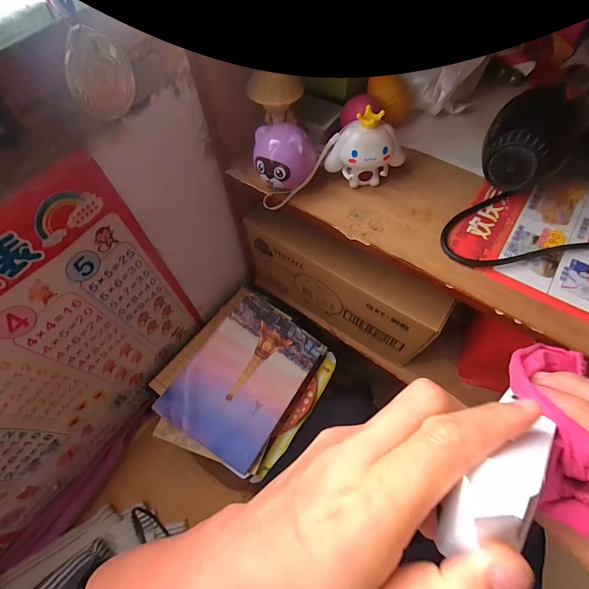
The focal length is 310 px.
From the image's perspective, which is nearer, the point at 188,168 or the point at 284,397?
the point at 188,168

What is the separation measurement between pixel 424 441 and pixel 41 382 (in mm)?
443

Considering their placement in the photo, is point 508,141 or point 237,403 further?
point 237,403

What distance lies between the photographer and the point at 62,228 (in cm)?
30.7

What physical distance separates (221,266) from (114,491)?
1.443ft

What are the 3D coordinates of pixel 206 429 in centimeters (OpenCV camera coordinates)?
(-13.9, 21.3, 49.5)

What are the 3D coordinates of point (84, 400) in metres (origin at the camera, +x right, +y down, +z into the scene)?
(-0.316, 0.159, 0.470)

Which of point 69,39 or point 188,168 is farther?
point 188,168

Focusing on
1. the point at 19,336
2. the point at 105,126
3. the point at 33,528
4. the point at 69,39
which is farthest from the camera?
the point at 33,528

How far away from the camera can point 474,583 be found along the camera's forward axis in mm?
110

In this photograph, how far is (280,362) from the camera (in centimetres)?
56.8

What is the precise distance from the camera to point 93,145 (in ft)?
0.968

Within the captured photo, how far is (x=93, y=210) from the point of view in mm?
327

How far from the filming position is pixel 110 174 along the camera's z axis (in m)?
0.321

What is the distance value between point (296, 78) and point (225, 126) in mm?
98

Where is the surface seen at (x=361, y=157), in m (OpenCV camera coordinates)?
(0.073, -0.149, 0.341)

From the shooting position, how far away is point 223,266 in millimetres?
579

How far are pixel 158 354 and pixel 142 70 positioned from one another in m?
0.436

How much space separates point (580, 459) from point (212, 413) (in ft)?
1.509

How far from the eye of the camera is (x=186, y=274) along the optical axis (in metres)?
0.512

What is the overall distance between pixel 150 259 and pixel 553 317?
0.465 m

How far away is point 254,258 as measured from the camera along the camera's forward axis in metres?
0.606

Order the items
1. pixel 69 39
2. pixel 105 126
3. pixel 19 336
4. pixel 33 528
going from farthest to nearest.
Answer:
pixel 33 528 → pixel 19 336 → pixel 105 126 → pixel 69 39
